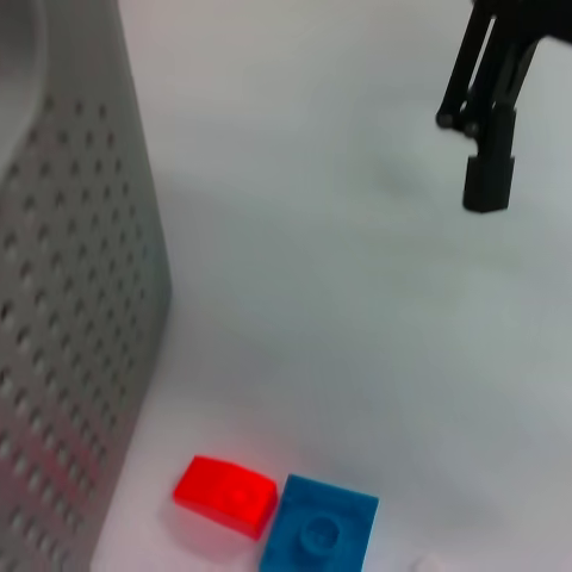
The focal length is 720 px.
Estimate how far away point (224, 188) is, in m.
0.33
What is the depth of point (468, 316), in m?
0.30
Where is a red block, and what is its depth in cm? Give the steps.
Pixel: (227, 495)
Edge pixels: (183, 472), (272, 514)
Apparent span = sqrt((272 - 183)**2 + (514 - 472)**2) = 98 px
Actual span ~ 3.3 cm
Distance from the camera = focal length * actual span / apparent span = 720 * 3.3 / 98 = 24.2 cm
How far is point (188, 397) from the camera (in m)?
0.27
